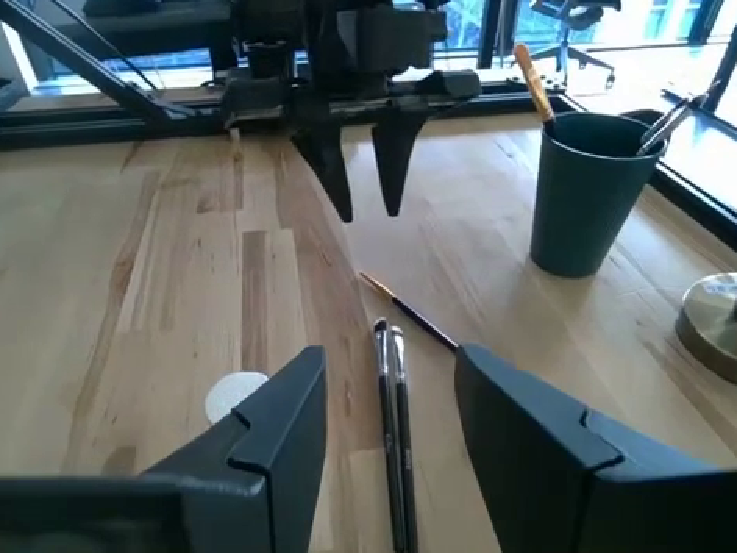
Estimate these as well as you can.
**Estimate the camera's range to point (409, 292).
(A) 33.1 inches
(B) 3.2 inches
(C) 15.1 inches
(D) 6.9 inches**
(C) 15.1 inches

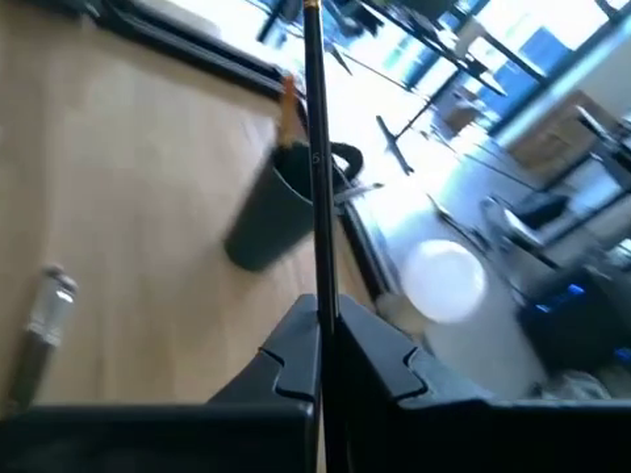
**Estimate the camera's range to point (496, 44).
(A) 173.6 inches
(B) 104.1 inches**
(A) 173.6 inches

